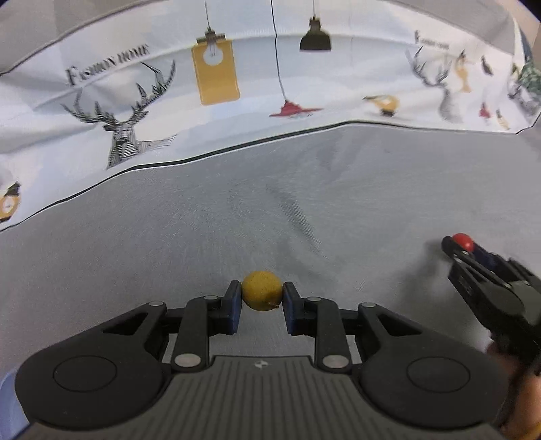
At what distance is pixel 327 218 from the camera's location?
0.25 metres

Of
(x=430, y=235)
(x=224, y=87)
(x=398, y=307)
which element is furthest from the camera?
(x=224, y=87)

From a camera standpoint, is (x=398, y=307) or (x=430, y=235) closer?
(x=398, y=307)

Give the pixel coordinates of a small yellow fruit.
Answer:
(262, 290)

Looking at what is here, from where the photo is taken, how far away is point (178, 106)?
32.9 centimetres

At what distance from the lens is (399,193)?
0.27m

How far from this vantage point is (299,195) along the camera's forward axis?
257 millimetres

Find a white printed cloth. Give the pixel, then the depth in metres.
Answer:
(256, 101), 0.341 metres

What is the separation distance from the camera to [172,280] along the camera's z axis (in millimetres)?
210

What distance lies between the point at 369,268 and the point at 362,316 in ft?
0.49

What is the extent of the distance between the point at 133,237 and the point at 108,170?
0.370 ft

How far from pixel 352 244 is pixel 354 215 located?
0.111ft

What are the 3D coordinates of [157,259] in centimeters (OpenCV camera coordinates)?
(-9.9, 3.1, 21.9)

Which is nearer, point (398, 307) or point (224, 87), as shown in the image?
point (398, 307)

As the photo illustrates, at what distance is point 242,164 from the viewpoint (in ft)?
0.90

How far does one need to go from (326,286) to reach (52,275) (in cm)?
28.0

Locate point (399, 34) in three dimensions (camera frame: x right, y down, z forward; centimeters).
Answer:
(25.4, -35.8, 31.7)

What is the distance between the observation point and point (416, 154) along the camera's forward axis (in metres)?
0.31

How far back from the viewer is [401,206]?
0.861 feet
